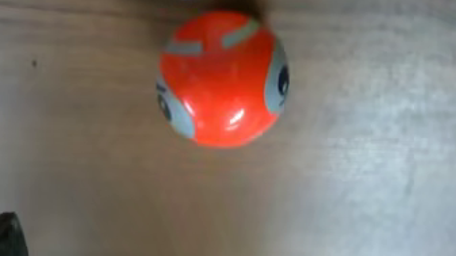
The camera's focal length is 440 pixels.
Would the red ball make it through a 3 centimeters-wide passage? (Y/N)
N.

